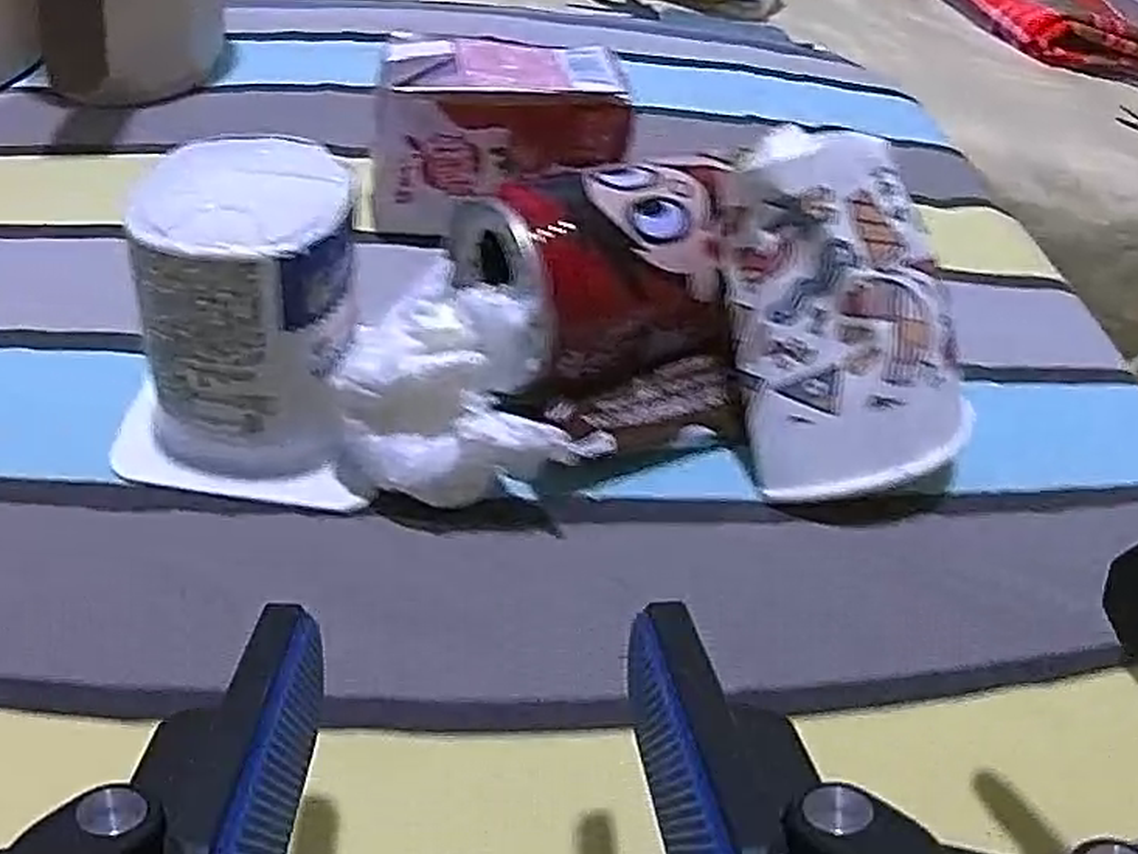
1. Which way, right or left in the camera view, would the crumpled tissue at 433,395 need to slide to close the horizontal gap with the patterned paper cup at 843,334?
Right
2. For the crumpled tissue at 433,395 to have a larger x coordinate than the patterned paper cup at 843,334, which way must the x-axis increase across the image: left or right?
Left
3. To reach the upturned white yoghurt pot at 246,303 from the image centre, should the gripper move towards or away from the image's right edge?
Away from
